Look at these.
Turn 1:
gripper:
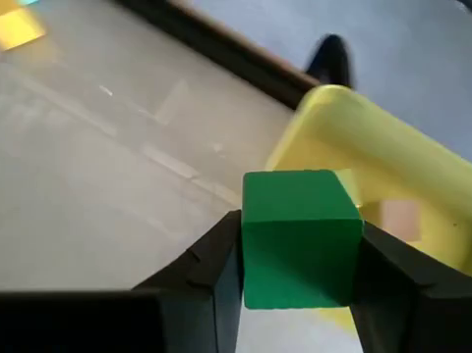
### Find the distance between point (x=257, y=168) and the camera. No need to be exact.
From where the picture was taken, point (x=257, y=168) is about 0.25 m away.

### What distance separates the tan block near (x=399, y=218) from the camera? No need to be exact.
In camera coordinates, the tan block near (x=399, y=218) has a depth of 0.22 m.

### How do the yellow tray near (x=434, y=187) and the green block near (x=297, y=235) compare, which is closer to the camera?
Of the yellow tray near (x=434, y=187) and the green block near (x=297, y=235), the camera is closer to the green block.

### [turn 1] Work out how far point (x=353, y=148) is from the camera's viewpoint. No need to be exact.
As far as I can tell, point (x=353, y=148) is 0.24 m from the camera.

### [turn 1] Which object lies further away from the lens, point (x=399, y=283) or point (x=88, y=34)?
Measured from the camera, the farther of point (x=399, y=283) and point (x=88, y=34) is point (x=88, y=34).

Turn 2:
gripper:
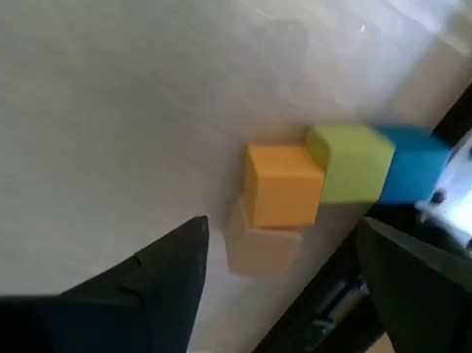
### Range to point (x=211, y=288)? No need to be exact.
Looking through the camera, point (x=211, y=288) is about 0.21 m away.

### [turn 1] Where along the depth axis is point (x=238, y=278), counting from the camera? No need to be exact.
The distance between the lens and point (x=238, y=278) is 0.09 m.

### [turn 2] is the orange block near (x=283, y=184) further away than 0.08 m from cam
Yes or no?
yes

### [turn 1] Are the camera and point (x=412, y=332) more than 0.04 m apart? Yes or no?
yes

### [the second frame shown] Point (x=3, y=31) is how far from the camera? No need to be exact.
In camera coordinates, point (x=3, y=31) has a depth of 0.13 m.

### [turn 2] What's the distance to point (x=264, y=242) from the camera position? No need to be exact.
The range from the camera to point (x=264, y=242) is 0.15 m.

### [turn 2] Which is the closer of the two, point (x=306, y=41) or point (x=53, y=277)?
Of the two, point (x=306, y=41) and point (x=53, y=277), the one nearest the camera is point (x=306, y=41).

